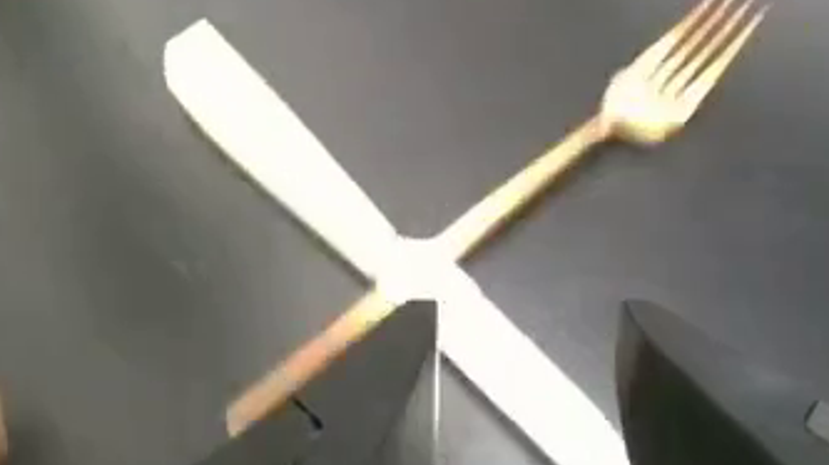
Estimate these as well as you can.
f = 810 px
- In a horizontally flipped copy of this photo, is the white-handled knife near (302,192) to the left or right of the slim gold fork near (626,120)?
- right
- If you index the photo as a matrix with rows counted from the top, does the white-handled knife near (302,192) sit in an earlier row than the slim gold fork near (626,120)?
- no
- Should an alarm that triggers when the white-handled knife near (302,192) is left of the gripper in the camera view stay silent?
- no
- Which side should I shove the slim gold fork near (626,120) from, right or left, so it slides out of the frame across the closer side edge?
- left
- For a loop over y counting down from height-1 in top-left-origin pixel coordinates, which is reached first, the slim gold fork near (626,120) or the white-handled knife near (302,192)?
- the white-handled knife
